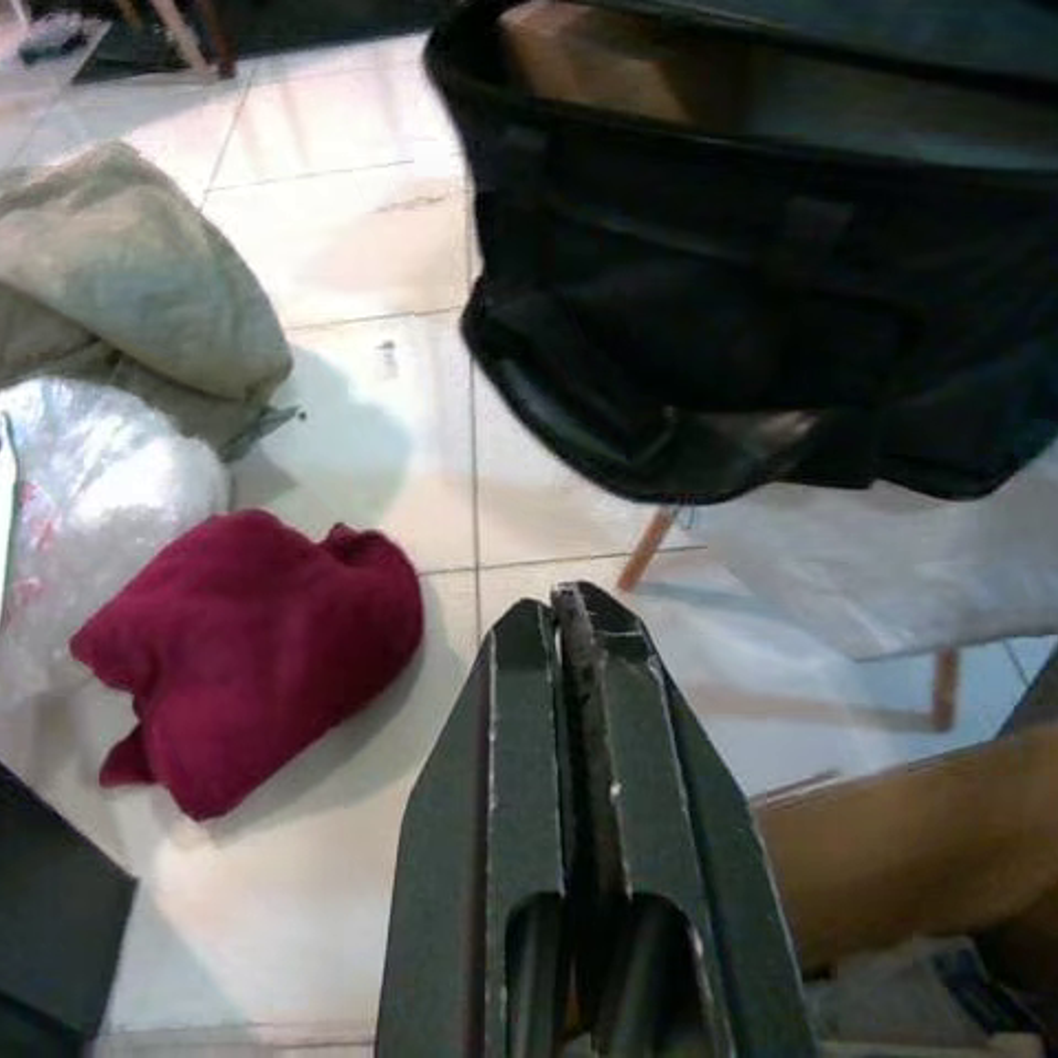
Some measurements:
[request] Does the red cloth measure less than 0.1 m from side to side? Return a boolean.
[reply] False
